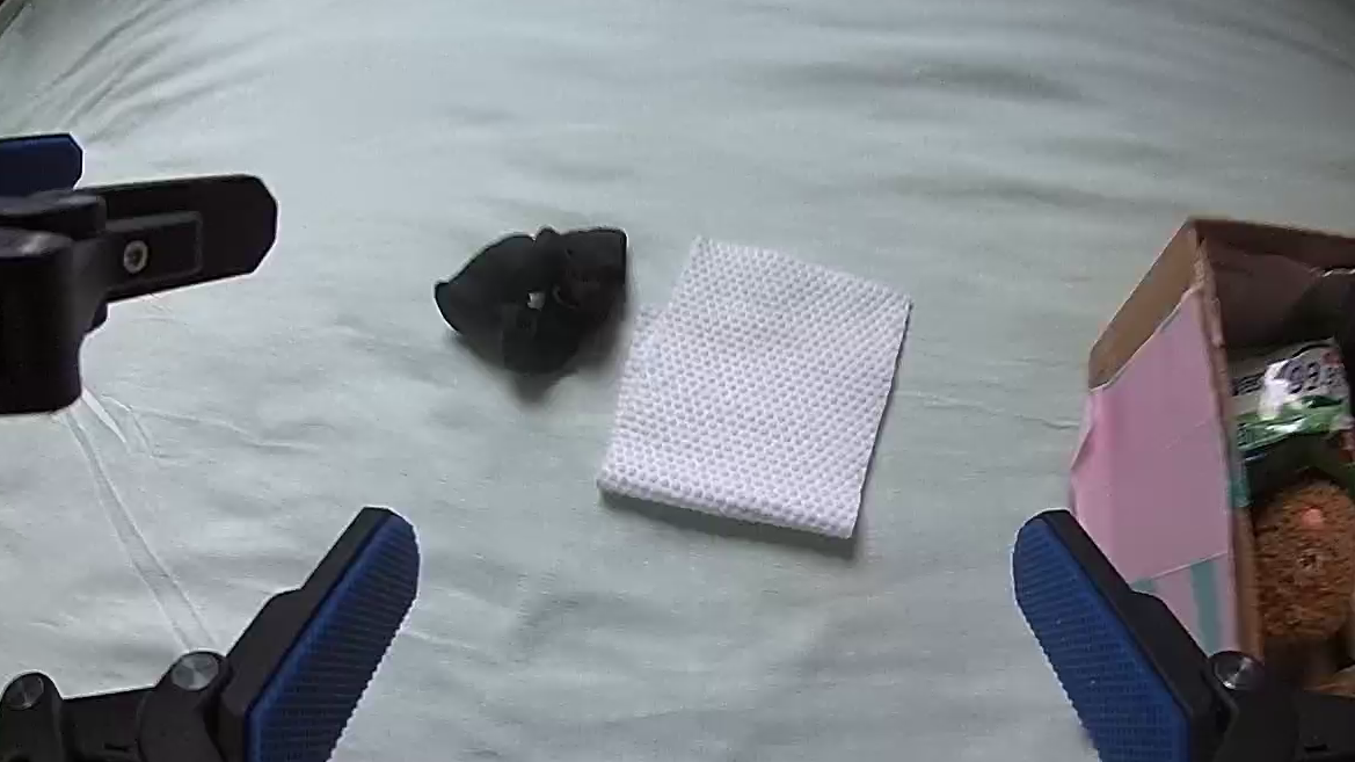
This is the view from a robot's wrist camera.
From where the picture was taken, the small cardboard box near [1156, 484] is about 0.18 m away.
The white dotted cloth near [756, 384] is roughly 0.10 m across.
